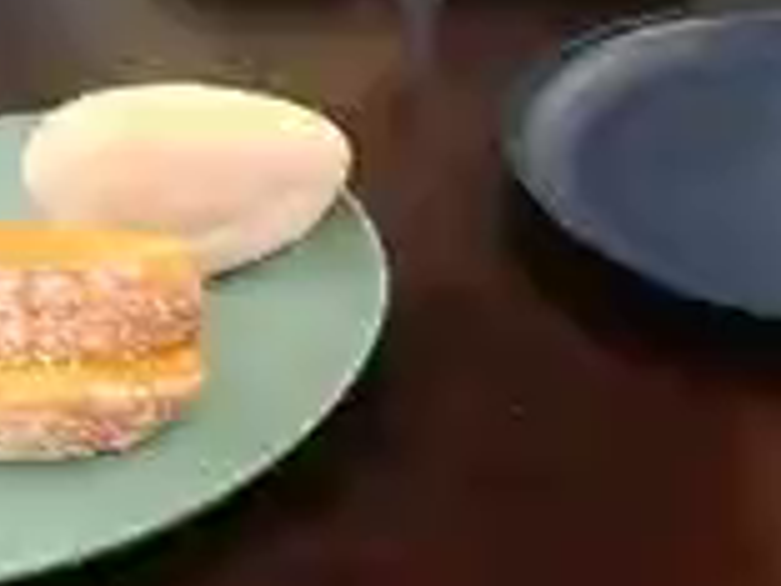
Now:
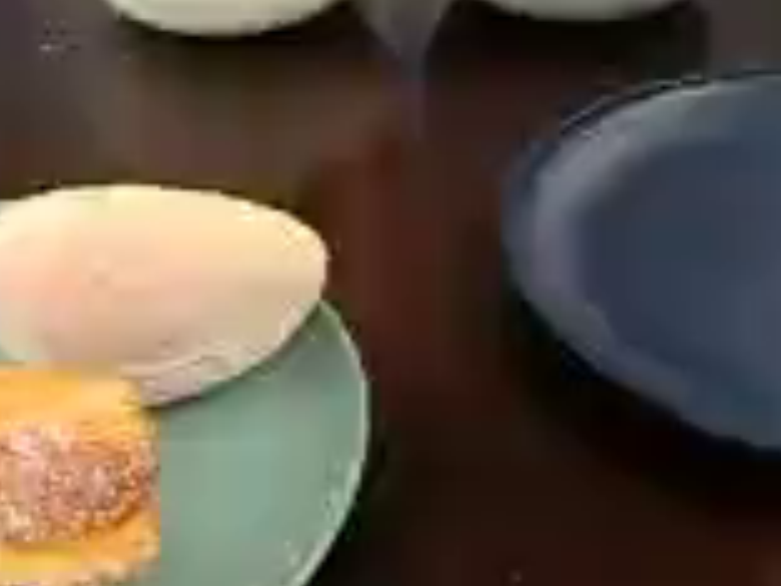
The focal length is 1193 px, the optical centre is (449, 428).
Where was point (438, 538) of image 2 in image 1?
[447, 383]
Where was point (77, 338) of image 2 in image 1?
[133, 211]
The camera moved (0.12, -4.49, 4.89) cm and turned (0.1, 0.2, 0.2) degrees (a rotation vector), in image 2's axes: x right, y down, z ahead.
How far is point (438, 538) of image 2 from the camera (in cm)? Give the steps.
In image 1: (447, 383)
Lens distortion: small
With the camera's turn undone = (447, 383) rotated by (-0.1, -0.2, -0.2) degrees = (443, 385)
Disparity in y = 385 - 538 = -153 px
Pixels from centre = 385 - 428 = -43 px
Depth = (focal length × move down - pixels from centre × move ahead) / disparity = (1193 × (-4.49) - (-43) × 4.89) / (-153) = (-5356.57 - (-210.27)) / (-153) = -5146.3 / (-153) = 33.6 cm
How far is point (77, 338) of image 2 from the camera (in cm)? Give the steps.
In image 1: (133, 211)
Lens distortion: small
With the camera's turn undone = (133, 211) rotated by (-0.1, -0.2, -0.2) degrees = (128, 214)
Disparity in y = 214 - 338 = -124 px
Pixels from centre = 214 - 428 = -214 px
Depth = (focal length × move down - pixels from centre × move ahead) / disparity = (1193 × (-4.49) - (-214) × 4.89) / (-124) = (-5356.57 - (-1046.46)) / (-124) = -4310.11 / (-124) = 34.8 cm
